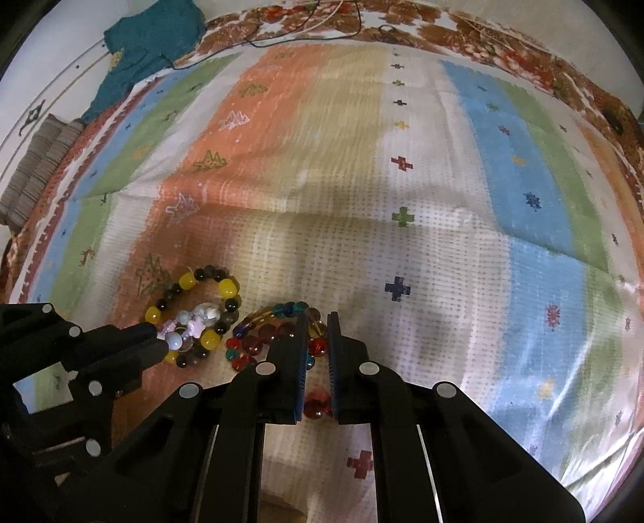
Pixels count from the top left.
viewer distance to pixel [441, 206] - 172 millimetres
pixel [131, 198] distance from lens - 214 millimetres
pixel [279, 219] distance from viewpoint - 185 millimetres
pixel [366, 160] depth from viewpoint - 199 millimetres
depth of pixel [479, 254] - 154 millimetres
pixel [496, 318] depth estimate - 137 millimetres
